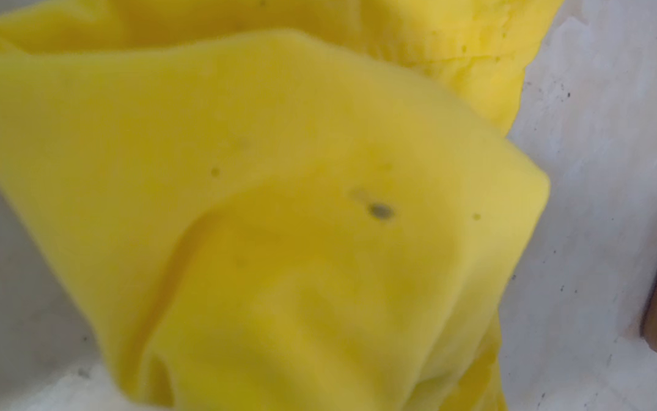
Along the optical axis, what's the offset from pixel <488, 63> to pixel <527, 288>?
10.4 cm farther.

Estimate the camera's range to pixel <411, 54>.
The camera is 11.6 cm from pixel <411, 54>.

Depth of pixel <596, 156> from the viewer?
That's 25.2 cm.

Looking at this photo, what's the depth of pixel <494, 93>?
Estimated at 14.6 cm.

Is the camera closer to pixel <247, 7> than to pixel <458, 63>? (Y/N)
Y

